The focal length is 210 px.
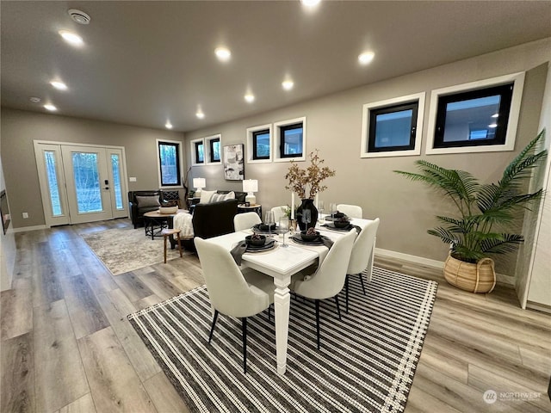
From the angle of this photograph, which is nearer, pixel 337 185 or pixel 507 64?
pixel 507 64

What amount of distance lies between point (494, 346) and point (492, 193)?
171 centimetres

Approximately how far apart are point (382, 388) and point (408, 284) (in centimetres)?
158

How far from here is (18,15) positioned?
188 cm

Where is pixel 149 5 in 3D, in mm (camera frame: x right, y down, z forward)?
(-1051, -1675, 1775)

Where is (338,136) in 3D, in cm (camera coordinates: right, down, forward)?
(111, -124, 375)

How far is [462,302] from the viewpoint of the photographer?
2252 mm

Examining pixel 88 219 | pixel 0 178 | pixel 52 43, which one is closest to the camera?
pixel 52 43

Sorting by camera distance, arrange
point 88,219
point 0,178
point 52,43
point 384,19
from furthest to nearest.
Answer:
point 88,219 → point 0,178 → point 52,43 → point 384,19

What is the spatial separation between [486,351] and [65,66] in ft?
17.7

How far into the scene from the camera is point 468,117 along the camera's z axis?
2.79m

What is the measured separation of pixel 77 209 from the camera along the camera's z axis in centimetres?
570

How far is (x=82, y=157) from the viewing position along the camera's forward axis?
5625 millimetres

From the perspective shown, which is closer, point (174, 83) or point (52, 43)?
point (52, 43)

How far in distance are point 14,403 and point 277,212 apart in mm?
2414

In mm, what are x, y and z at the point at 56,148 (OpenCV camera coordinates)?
(-5382, -1427, 5234)

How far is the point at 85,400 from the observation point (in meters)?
1.29

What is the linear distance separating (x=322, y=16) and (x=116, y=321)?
3374 mm

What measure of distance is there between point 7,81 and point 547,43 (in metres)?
6.94

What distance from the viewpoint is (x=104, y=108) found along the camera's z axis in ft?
15.3

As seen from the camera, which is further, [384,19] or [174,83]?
[174,83]

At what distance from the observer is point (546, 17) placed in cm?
191

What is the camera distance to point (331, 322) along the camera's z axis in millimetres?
1969
